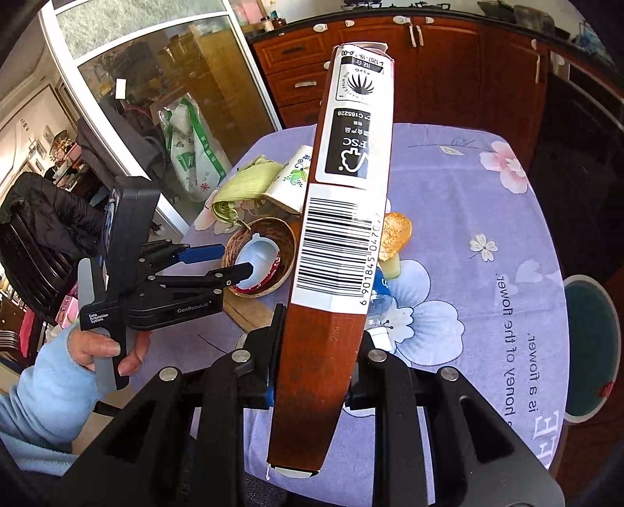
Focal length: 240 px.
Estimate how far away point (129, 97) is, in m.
1.174
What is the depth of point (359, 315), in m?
0.071
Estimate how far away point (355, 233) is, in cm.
7.0
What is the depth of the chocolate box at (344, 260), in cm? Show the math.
True size: about 2.4 cm
Endpoints: (297, 253), (375, 266)
Apparent size = sqrt((375 - 297)^2 + (266 - 253)^2) = 79 px
Distance from the camera = focal length * true size / apparent size = 240 * 2.4 / 79 = 7.3 cm
